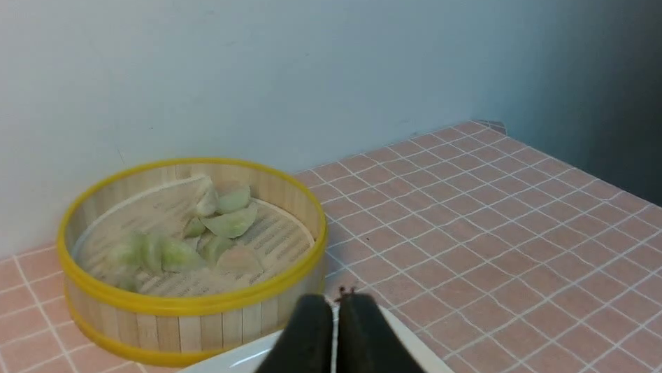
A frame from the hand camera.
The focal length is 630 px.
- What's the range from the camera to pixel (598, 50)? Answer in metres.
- 1.228 m
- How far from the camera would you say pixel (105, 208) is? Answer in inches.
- 27.0 in
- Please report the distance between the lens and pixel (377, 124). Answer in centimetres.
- 93.5 cm
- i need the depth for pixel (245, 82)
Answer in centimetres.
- 75.3 cm
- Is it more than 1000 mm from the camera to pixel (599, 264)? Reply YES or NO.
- NO
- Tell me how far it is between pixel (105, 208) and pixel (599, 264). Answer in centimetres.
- 56.0 cm
